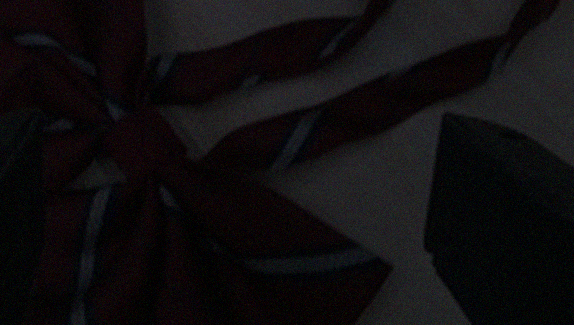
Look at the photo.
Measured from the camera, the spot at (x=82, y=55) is 165 millimetres away.
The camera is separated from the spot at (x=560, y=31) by 186 millimetres.
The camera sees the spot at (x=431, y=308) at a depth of 169 millimetres.
